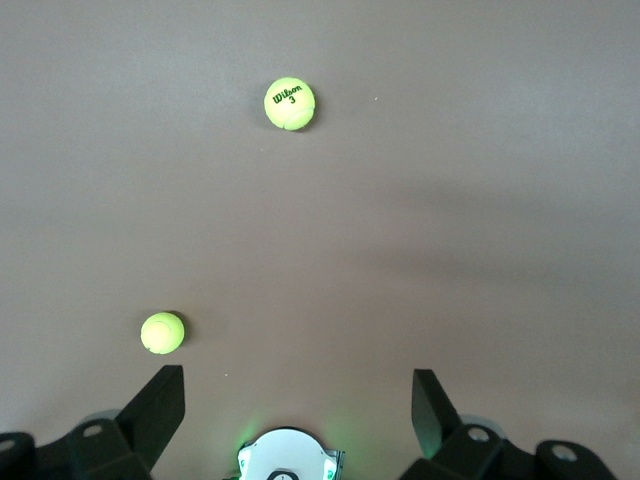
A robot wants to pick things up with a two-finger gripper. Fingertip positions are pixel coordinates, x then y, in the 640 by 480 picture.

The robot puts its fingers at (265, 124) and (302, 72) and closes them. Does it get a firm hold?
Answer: Yes

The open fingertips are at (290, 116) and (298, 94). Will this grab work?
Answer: No

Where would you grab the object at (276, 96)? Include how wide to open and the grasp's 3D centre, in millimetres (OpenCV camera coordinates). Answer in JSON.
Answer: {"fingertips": [[275, 133], [306, 74]], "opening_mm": 88, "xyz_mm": [-45, -193, 535]}

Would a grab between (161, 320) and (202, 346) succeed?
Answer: No

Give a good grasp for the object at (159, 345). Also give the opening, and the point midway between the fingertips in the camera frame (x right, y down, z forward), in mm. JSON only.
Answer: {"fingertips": [[143, 315], [185, 346]], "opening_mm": 87, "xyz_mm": [-264, 145, 645]}

